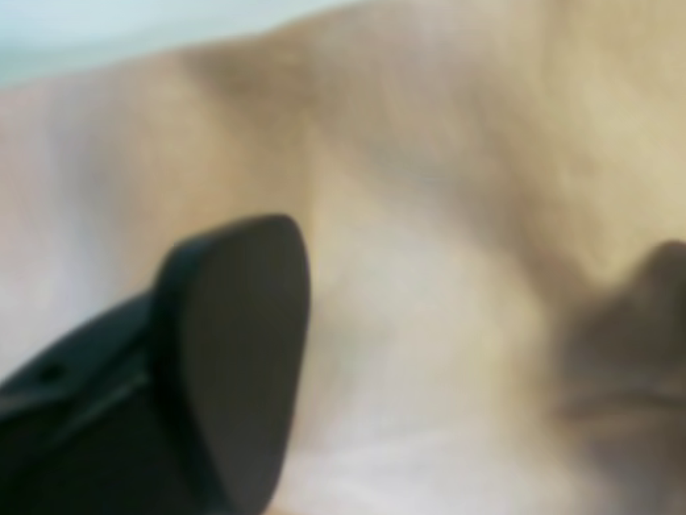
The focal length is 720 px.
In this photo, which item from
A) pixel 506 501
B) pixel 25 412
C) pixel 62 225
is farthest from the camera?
pixel 62 225

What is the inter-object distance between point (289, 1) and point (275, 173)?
3.5 centimetres

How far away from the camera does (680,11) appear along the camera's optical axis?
4.80 inches

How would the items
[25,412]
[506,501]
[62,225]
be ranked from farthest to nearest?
[62,225] > [506,501] > [25,412]

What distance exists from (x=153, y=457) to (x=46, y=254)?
0.078 m

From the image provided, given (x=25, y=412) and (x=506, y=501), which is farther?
(x=506, y=501)

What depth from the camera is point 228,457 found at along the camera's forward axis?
90 mm

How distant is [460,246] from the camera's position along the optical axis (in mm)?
126

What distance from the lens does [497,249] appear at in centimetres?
12.3

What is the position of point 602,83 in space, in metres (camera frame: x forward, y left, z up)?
(0.122, -0.046, 0.031)

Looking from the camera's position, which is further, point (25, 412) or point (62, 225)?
point (62, 225)

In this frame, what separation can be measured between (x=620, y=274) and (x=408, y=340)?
0.038m

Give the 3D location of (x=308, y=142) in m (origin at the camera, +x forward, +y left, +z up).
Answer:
(0.138, 0.005, 0.021)

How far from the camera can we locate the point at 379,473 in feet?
0.406

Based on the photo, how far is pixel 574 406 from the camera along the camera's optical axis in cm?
11.5

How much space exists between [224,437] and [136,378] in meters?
0.014

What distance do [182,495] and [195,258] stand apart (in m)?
0.028

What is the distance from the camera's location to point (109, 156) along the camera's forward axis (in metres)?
0.148

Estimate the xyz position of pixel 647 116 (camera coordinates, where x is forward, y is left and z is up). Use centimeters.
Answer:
(12.0, -5.4, 2.5)

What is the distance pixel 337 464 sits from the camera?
12.6 centimetres

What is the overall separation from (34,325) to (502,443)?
90 mm

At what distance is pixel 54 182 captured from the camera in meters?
0.152

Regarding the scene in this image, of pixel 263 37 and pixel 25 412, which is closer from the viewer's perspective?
pixel 25 412
